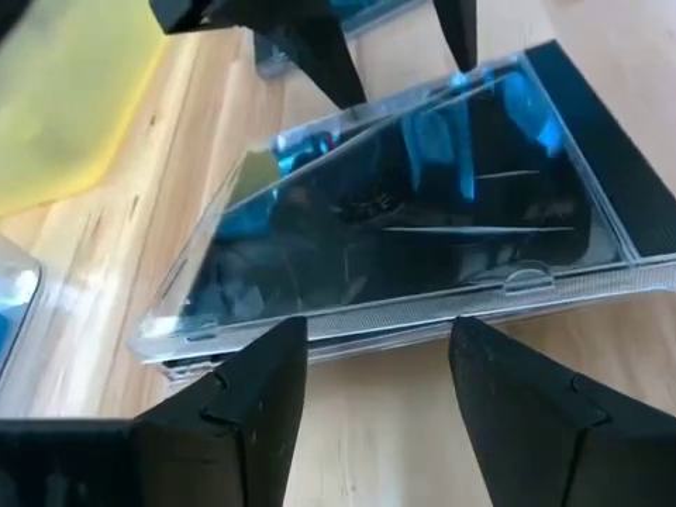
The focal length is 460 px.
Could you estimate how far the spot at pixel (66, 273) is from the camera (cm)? It's 25.3 cm away.
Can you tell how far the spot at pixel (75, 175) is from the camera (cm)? Its depth is about 28.1 cm.
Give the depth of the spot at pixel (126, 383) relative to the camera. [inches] 7.4 in from the camera.
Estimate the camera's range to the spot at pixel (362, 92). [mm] Roughly 209 mm from the viewpoint.
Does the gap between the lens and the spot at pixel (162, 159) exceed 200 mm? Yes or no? yes
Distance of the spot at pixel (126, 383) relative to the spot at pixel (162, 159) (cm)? Best guess: 14.4 cm.
